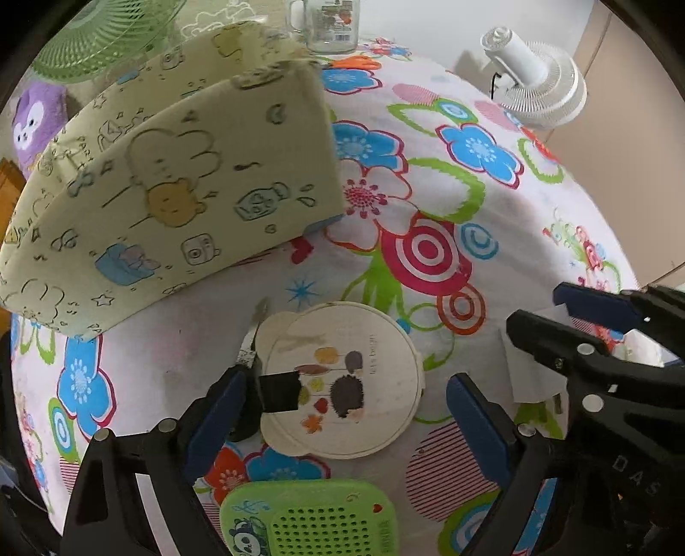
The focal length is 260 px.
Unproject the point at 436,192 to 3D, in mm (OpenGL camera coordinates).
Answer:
(61, 71, -158)

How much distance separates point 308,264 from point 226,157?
0.251 feet

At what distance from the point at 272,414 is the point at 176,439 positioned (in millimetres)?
50

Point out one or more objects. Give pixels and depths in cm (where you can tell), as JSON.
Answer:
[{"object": "yellow cartoon-print fabric box", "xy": [171, 192], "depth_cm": 7.1}, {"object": "glass mug", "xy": [334, 21]}, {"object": "black car key", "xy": [250, 406], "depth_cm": 11.3}, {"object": "cream round case", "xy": [364, 342], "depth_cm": 11.8}]

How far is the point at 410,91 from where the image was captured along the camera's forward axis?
0.682ft

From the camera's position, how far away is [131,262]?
8.7 centimetres

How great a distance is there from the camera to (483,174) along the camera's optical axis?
0.167 meters

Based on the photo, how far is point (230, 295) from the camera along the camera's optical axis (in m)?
0.133

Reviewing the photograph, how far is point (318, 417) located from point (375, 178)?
0.476 ft

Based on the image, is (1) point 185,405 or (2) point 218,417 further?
(1) point 185,405

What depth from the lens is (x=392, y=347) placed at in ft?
0.387

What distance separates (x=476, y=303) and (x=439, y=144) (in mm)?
134

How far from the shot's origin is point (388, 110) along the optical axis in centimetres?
19.0

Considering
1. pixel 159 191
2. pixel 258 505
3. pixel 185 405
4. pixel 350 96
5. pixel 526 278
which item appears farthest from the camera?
pixel 350 96

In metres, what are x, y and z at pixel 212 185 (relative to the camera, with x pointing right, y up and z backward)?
(-0.047, 0.040, -0.079)

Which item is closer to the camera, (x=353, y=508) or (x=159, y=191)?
(x=159, y=191)

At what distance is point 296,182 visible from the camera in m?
0.097

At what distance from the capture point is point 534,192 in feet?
0.544
